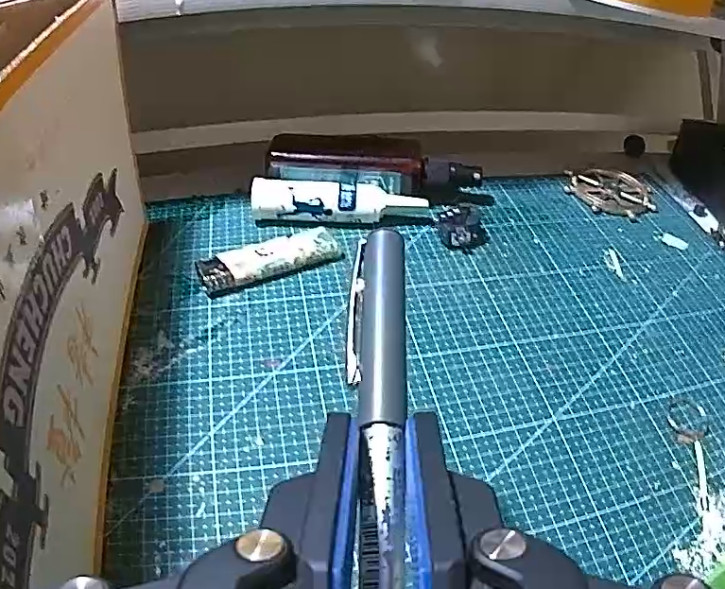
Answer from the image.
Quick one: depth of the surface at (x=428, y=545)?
3.2 inches, roughly.
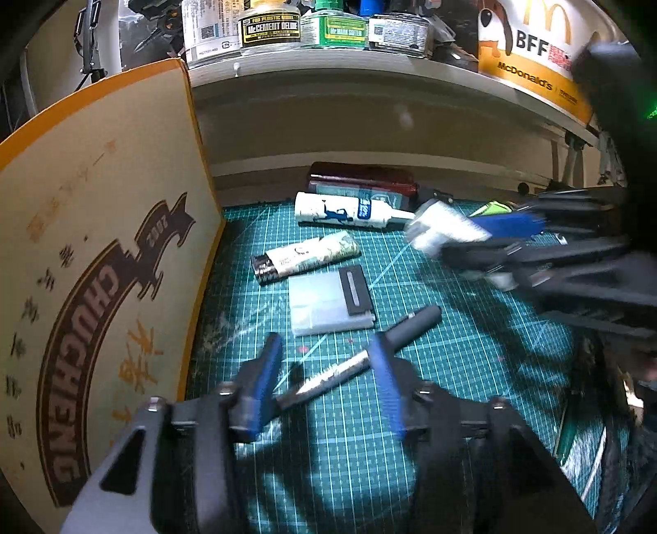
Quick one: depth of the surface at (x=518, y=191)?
10.7 inches, roughly.
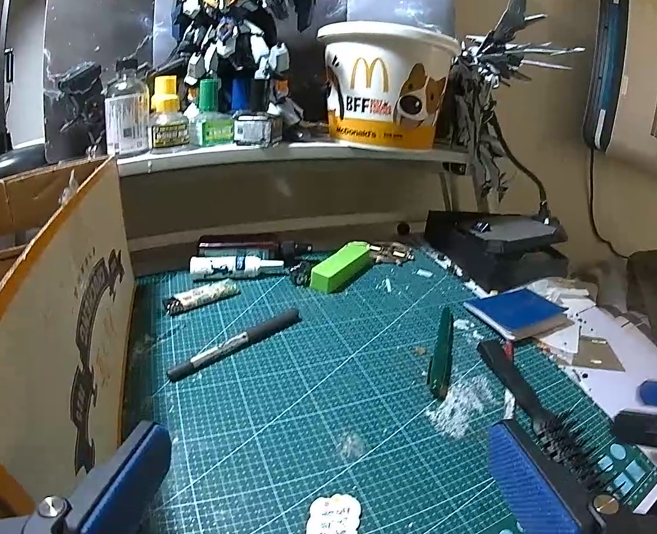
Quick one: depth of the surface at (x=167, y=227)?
18.1 inches, roughly.
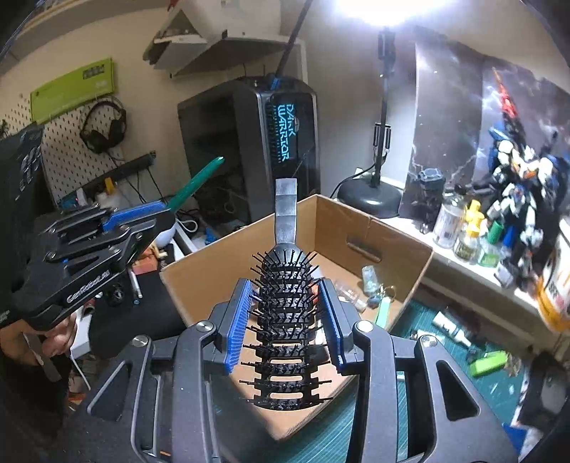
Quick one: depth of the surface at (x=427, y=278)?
15.9 inches, roughly.
